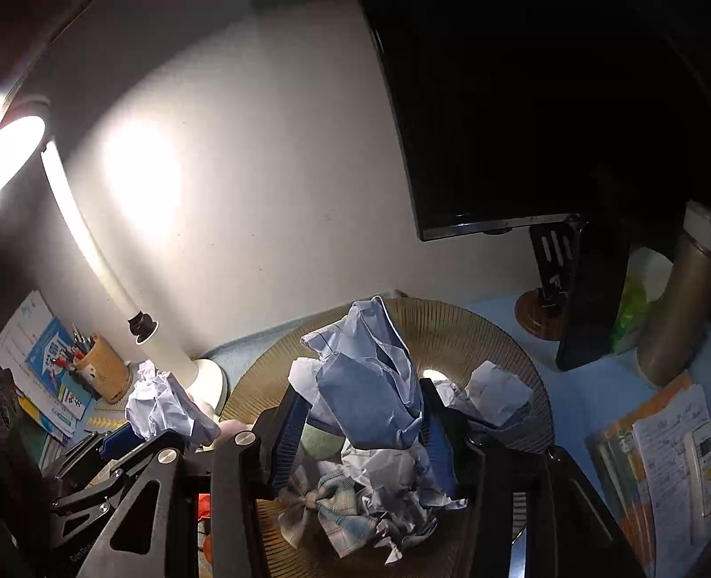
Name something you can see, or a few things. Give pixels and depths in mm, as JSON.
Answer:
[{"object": "monitor", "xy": [489, 134], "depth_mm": 128}, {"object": "basket", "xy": [444, 325], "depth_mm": 256}, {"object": "bow", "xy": [333, 498], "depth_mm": 157}]

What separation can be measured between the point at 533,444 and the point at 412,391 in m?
0.115

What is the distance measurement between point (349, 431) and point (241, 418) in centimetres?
18.1

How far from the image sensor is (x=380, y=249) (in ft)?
0.994

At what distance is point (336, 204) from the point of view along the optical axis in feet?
0.883

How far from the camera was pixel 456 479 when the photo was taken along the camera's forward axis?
63 millimetres

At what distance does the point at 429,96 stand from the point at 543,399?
0.209 m

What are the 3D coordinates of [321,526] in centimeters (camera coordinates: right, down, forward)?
(-2.7, 15.2, 15.4)

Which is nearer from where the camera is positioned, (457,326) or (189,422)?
(189,422)

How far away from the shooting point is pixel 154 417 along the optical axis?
12.4 cm

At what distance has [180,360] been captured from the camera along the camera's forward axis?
0.328m

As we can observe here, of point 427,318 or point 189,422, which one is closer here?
point 189,422

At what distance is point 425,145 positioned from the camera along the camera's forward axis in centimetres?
14.0

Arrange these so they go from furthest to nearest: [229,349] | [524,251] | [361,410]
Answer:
1. [229,349]
2. [524,251]
3. [361,410]

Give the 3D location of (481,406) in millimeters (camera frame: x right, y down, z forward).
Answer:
(79, 58, 157)

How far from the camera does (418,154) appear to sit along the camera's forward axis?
14.5 centimetres

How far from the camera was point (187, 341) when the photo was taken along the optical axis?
0.387 metres

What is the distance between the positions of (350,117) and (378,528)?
0.335 metres
